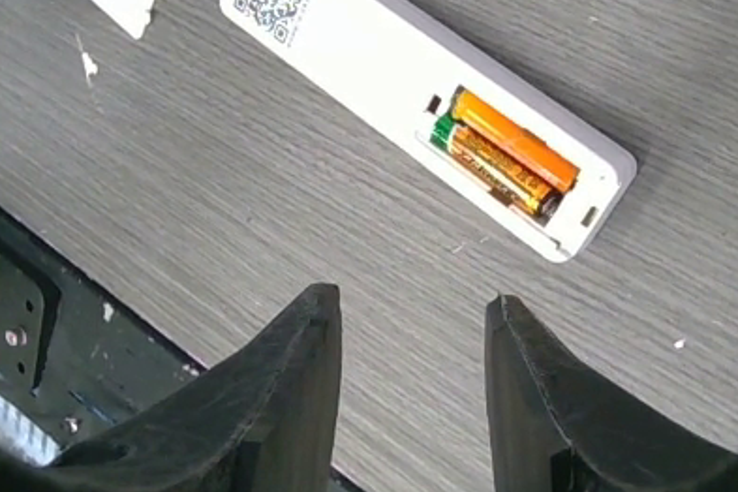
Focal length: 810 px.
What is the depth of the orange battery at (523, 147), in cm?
24.2
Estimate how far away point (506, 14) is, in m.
0.249
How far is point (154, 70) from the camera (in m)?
0.333
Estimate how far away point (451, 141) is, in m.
0.246
